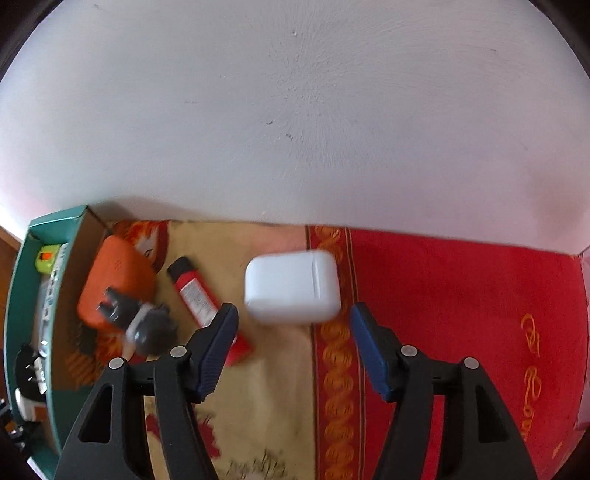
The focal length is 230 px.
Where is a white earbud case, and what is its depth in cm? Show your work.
Location: (291, 286)
Edges: (244, 293), (339, 284)
Size in the image = √((339 - 244)² + (293 - 284)²) = 95 px
Real size ≈ 5.5 cm
Depth = focal length × real size / size in the image = 230 × 5.5 / 95 = 13.3 cm
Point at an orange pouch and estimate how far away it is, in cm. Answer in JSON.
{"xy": [116, 284], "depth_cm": 11.1}
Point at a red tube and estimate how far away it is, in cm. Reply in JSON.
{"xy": [206, 306], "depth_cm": 13.1}
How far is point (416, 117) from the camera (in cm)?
7.7
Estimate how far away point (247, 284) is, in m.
0.131
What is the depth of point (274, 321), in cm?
12.6
